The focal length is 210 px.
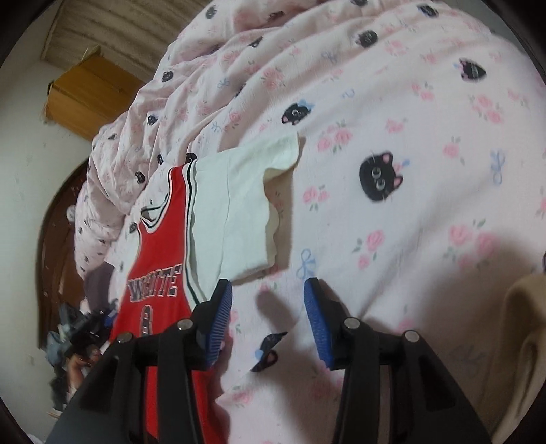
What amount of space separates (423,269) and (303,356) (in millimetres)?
75

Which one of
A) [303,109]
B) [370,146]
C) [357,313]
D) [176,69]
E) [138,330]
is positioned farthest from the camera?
[176,69]

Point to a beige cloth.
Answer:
(522, 335)

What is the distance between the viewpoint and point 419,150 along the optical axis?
9.1cm

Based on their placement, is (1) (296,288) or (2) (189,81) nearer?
(1) (296,288)

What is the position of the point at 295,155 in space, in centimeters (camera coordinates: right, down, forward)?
(2.2, -5.8, 15.8)

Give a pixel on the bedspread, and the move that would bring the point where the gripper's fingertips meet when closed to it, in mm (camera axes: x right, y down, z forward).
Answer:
[409,136], offset (86, -93, -32)

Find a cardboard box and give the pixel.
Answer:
(89,92)

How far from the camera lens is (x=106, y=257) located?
2.296ft

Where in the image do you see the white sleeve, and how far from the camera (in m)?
(232, 204), 0.189 m

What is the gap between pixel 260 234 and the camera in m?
0.147

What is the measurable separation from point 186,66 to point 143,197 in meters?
0.291

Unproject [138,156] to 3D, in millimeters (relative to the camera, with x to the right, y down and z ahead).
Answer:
(-278, -154, 368)

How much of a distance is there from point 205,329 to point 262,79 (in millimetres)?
238

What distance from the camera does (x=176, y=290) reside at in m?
0.203

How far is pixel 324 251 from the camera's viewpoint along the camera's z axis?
11.5 cm

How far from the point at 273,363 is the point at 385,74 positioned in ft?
0.747

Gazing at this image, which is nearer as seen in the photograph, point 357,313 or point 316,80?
point 357,313

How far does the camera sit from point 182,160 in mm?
287

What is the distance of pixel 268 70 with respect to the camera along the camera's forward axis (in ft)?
0.610

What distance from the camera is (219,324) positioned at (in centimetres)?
8.6
